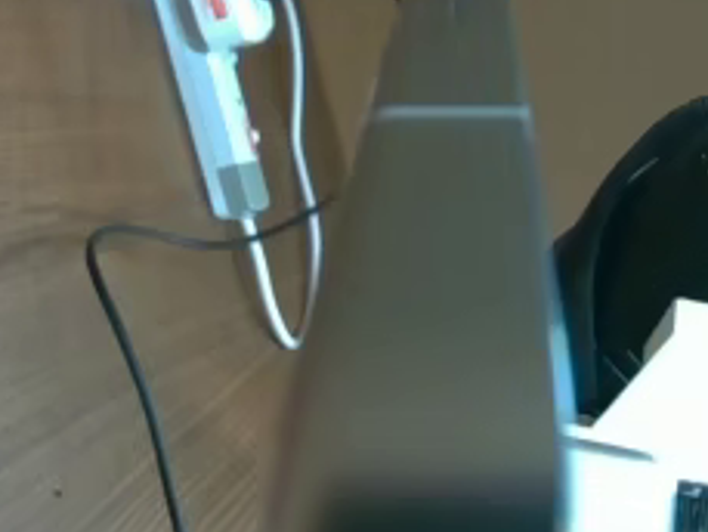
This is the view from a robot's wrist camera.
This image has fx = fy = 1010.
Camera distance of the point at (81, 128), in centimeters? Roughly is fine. 49cm
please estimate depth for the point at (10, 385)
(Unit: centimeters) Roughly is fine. 38cm
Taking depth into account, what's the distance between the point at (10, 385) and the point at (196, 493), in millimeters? 152mm
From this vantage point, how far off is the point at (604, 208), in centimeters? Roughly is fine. 22cm
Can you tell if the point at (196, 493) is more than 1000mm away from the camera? No
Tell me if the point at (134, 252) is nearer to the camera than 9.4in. No
